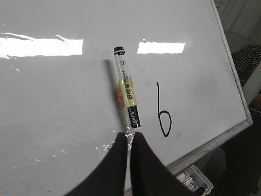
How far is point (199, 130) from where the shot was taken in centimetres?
39.5

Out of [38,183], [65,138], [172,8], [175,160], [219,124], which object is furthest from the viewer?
[219,124]

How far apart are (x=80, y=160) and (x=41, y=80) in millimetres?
100

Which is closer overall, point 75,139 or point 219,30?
point 75,139

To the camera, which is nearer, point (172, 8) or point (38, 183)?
point (38, 183)

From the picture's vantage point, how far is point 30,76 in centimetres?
21.5

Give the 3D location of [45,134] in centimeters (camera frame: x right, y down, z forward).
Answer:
(-9.0, 4.7, 21.3)

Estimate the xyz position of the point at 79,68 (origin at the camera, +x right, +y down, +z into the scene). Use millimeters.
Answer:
(-64, -27, 253)

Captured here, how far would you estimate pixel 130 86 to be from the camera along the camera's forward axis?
27.3 cm

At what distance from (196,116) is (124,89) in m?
0.197

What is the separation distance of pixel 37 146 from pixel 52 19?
0.474 ft

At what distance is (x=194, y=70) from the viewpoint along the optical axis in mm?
422

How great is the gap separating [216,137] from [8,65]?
0.393 m

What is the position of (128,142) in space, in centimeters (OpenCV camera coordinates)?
(-0.1, 2.6, 9.8)

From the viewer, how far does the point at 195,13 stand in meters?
0.470

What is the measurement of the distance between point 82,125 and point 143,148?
16.2 centimetres

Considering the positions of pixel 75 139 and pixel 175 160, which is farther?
pixel 175 160

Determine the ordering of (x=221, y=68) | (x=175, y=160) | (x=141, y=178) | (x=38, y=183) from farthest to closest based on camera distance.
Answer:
(x=221, y=68) → (x=175, y=160) → (x=38, y=183) → (x=141, y=178)

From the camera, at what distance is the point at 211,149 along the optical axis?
39.1cm

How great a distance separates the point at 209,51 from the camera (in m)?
0.484

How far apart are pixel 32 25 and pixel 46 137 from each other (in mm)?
124

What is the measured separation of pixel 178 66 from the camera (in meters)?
0.390

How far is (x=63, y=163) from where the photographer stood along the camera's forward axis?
0.718ft
